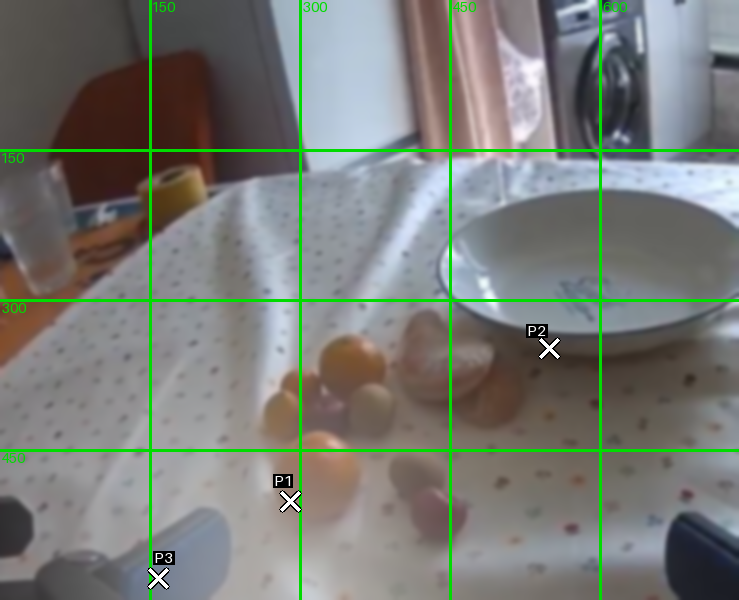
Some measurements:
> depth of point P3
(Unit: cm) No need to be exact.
roughly 10cm
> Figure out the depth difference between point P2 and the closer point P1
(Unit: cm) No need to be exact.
roughly 5cm
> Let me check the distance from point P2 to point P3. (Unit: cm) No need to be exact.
roughly 30cm
